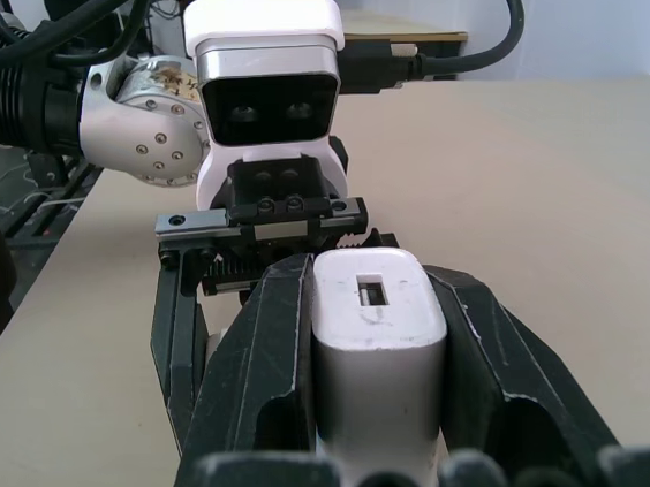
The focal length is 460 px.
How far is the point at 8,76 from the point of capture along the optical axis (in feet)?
0.69

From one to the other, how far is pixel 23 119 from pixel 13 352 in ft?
0.37

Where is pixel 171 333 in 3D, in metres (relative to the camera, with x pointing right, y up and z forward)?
(-0.047, -0.027, 0.139)

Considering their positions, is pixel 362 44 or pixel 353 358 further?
pixel 362 44

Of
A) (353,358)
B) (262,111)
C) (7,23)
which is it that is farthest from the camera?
(7,23)

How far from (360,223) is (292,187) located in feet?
0.10

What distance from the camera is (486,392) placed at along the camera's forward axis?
0.06m

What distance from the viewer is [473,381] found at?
2.56 inches

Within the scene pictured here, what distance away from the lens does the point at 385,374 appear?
0.07 m

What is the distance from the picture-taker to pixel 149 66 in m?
0.23

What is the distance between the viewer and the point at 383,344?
0.07 m

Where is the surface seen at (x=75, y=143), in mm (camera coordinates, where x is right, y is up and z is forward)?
(-128, 51, 232)

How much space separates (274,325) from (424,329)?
2.4 cm

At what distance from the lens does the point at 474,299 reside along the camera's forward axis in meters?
0.07

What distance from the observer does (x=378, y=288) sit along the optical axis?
0.273 feet

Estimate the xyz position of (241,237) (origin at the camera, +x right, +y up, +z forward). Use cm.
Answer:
(-2.9, 0.2, 16.1)

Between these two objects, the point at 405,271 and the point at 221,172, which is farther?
the point at 221,172

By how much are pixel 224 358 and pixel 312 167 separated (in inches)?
4.88

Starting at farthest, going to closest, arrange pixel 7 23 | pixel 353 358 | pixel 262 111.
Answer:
pixel 7 23, pixel 262 111, pixel 353 358

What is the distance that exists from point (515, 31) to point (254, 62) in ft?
0.36

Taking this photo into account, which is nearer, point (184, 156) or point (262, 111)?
point (262, 111)

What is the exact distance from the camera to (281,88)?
14.0cm

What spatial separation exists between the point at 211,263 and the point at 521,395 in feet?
0.41
